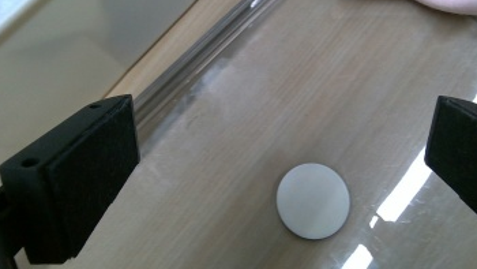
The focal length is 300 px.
Say the depth of the white disc at (314,201).
[a] 25.4 cm [b] 44.9 cm [c] 14.4 cm [d] 8.2 cm
Answer: c
gripper aperture needed for the white disc at (314,201)?
[a] 7.3 cm [b] 3.5 cm
Answer: b
